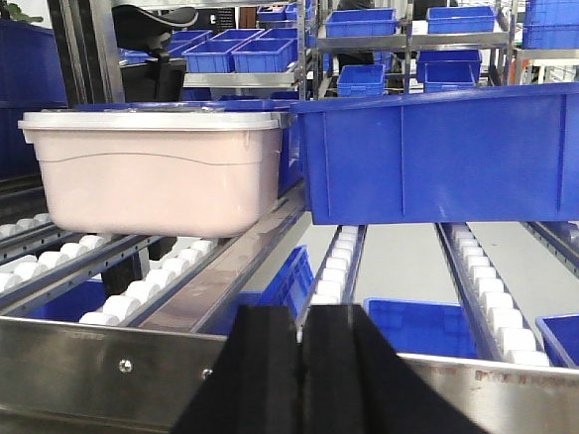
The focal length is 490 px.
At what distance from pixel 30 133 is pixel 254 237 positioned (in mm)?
304

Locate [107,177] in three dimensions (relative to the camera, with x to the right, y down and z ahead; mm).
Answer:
(-221, -48, 609)

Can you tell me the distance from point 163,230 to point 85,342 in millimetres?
300

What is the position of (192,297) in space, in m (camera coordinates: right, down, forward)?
(-0.075, 0.063, 0.389)

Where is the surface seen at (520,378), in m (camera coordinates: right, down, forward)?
(0.126, 0.088, 0.278)

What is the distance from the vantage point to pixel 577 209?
61.8 cm

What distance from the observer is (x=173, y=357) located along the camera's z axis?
319mm

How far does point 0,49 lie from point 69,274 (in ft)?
2.106

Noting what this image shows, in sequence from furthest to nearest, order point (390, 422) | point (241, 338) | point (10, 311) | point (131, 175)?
point (131, 175), point (10, 311), point (241, 338), point (390, 422)

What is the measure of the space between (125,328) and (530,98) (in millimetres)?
516

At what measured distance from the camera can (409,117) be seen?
0.618 meters

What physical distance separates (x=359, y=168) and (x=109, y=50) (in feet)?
1.793

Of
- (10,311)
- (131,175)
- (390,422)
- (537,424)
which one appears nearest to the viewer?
(390,422)

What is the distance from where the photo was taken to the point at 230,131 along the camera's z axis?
22.71 inches

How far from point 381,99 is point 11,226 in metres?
0.558

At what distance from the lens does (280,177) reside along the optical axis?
73.0 cm

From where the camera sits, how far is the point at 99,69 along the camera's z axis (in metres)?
0.911

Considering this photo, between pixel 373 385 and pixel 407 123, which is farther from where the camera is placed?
pixel 407 123

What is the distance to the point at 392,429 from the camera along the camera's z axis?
0.073 metres

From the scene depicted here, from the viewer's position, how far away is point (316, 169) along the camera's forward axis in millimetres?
654

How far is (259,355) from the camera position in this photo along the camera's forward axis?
96 millimetres

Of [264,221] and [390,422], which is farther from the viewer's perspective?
[264,221]

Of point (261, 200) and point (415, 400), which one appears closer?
point (415, 400)
